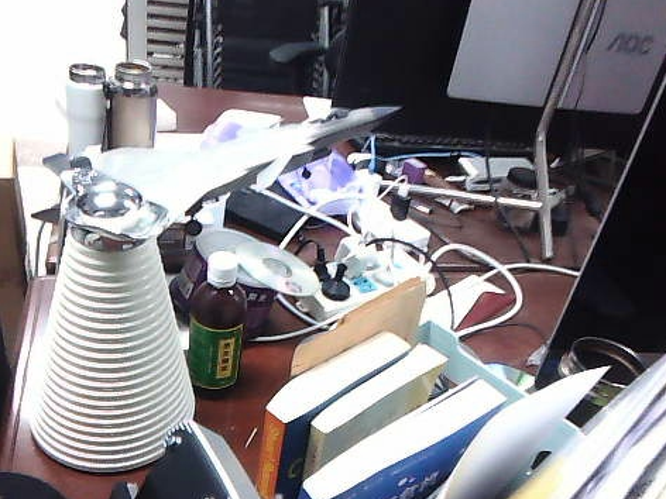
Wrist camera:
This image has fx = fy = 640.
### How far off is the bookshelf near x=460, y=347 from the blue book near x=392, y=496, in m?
0.229 meters

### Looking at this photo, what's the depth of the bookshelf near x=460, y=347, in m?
0.625 meters

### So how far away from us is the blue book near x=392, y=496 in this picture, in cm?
42.4 centimeters

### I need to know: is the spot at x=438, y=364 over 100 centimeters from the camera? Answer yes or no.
no

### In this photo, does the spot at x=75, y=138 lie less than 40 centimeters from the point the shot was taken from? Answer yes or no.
no

